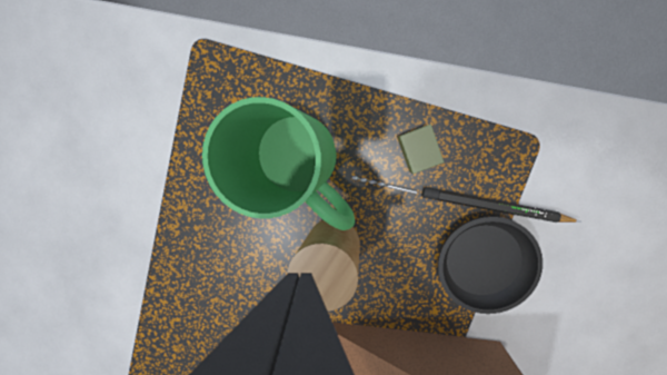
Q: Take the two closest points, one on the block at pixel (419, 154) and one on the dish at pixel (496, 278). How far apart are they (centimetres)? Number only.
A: 5
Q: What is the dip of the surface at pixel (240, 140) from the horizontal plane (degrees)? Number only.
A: 90
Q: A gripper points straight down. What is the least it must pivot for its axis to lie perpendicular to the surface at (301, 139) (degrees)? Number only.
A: 0
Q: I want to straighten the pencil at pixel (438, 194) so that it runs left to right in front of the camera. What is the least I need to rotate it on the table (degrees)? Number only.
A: 10
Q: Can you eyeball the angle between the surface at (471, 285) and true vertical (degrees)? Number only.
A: 90
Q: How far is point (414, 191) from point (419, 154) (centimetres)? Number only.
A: 4
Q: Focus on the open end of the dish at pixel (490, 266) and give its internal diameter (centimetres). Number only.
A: 8
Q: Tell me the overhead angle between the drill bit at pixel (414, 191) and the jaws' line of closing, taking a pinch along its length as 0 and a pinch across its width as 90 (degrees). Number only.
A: 15
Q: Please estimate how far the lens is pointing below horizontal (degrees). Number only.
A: 81
